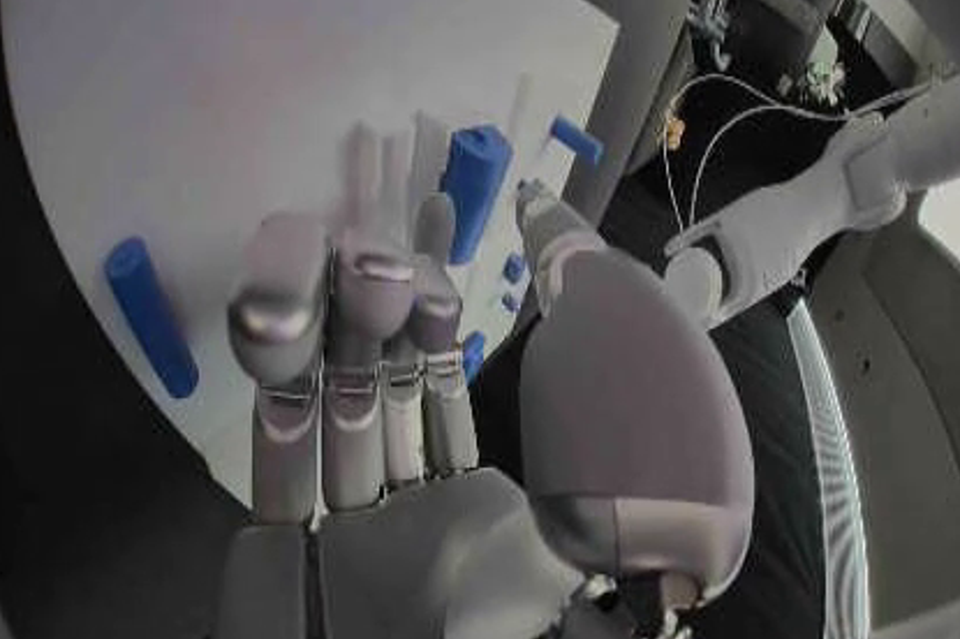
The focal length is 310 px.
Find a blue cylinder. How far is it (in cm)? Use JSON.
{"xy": [477, 156], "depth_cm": 13.4}
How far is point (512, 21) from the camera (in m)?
0.145
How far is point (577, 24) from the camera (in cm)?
19.0
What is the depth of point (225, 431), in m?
0.124
